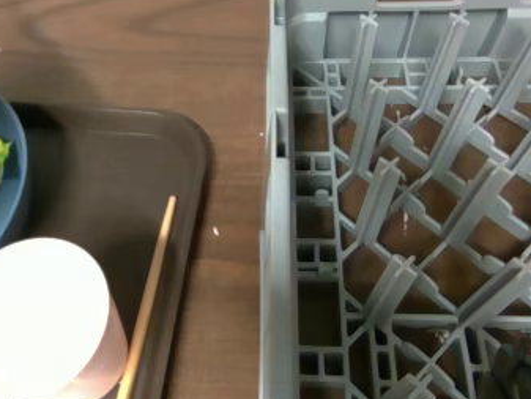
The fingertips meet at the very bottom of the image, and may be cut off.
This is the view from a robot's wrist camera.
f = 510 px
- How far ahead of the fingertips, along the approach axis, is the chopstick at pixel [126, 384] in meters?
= 0.152
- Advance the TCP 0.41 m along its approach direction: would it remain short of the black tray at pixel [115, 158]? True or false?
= false
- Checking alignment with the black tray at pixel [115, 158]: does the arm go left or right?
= left
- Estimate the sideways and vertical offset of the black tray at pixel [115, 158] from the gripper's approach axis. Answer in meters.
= 0.083 left and 0.052 down
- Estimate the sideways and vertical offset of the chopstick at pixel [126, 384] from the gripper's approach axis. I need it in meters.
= 0.057 left and 0.141 down
